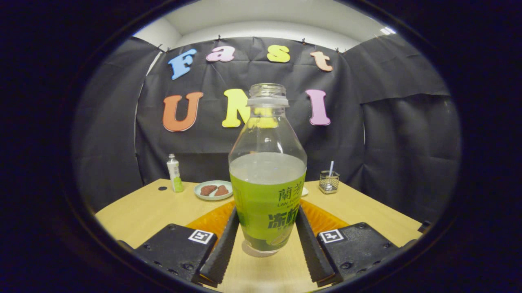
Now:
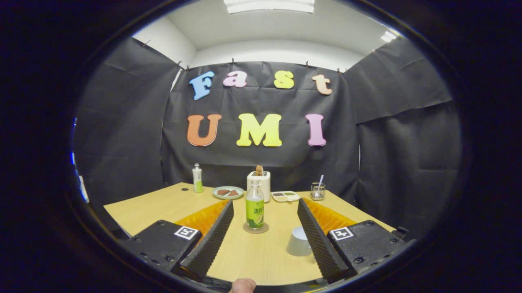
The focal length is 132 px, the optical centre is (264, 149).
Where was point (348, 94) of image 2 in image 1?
[350, 73]
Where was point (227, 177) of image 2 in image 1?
[214, 168]
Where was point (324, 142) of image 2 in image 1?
[328, 122]
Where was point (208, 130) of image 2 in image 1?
[187, 111]
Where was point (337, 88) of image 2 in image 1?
[337, 66]
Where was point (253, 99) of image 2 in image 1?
[242, 73]
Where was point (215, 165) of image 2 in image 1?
[198, 154]
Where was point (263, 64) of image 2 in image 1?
[254, 39]
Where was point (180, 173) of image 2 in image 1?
[158, 167]
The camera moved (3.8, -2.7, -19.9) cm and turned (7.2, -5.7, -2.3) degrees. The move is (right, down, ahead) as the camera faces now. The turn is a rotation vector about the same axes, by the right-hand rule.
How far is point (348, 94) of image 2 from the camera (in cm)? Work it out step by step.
Match in image 1: (350, 73)
Lens distortion: too large to triangulate
Depth by eye ≈ 97.4 cm
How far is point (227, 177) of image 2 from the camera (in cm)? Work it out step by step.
Match in image 1: (214, 168)
Lens distortion: too large to triangulate
Depth by eye ≈ 94.8 cm
